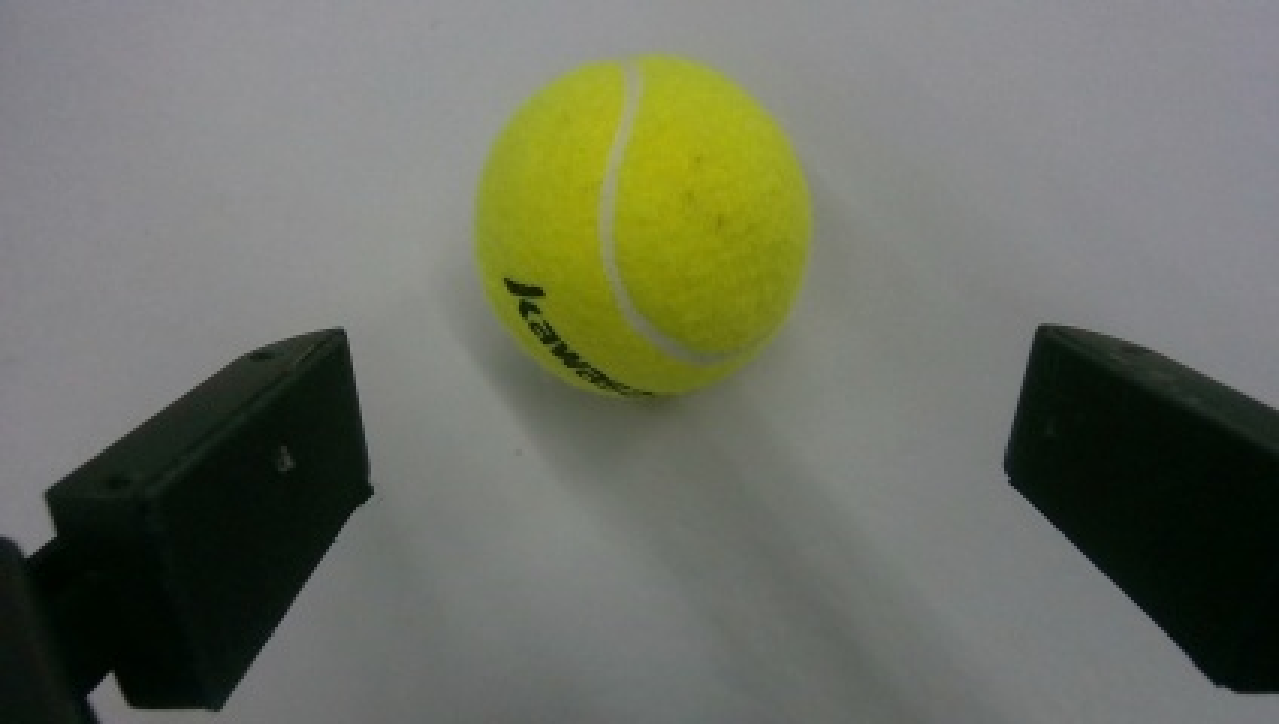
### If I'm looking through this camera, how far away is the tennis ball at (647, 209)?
About 10.4 centimeters from the camera.

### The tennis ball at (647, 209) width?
Roughly 6.0 centimeters.

